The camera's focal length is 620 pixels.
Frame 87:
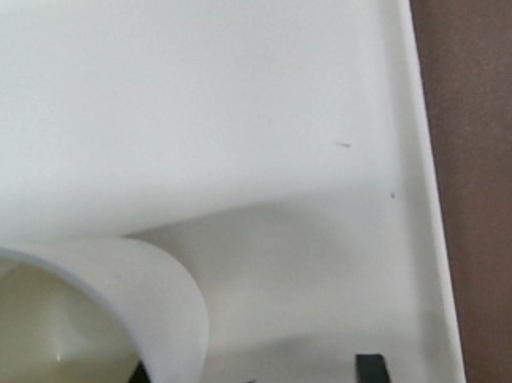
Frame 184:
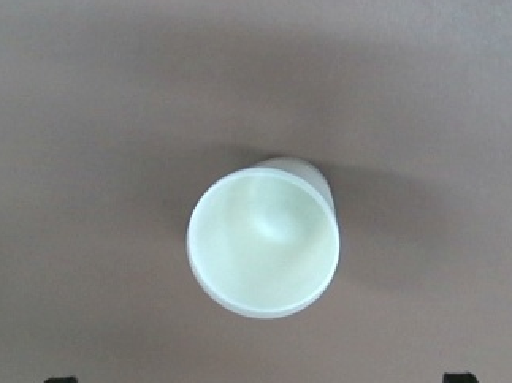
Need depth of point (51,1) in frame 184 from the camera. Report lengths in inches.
about 15.0 inches
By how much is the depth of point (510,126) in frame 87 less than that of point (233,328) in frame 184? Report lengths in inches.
8.7 inches
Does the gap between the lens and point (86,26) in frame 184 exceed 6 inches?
yes
